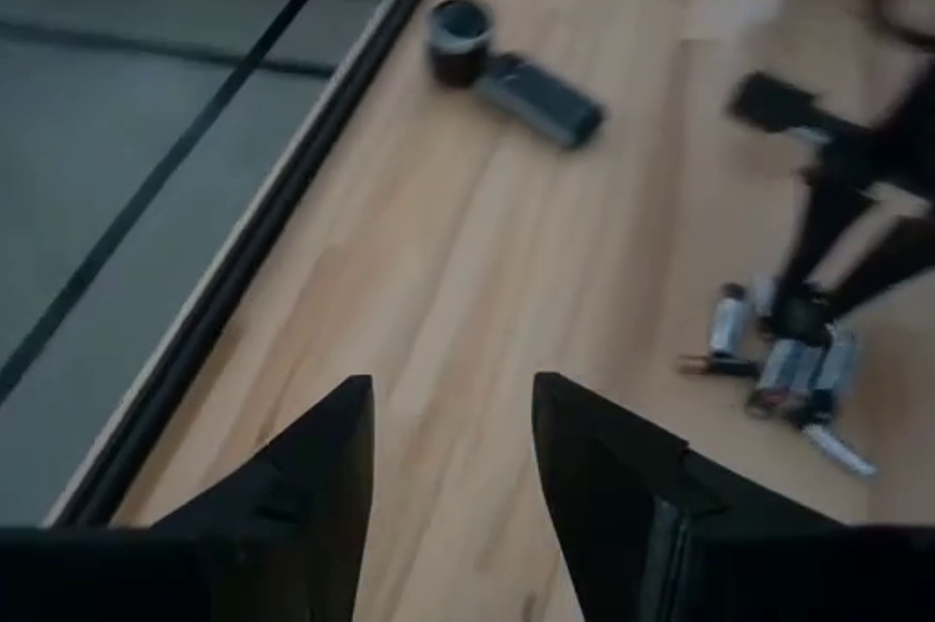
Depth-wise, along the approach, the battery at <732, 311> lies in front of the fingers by 23 cm.
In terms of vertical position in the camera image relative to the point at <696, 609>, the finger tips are further up.
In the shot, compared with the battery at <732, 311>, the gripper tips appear lower.
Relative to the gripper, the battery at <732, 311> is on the right.
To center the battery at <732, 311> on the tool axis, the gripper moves 20 cm right and 7 cm down.
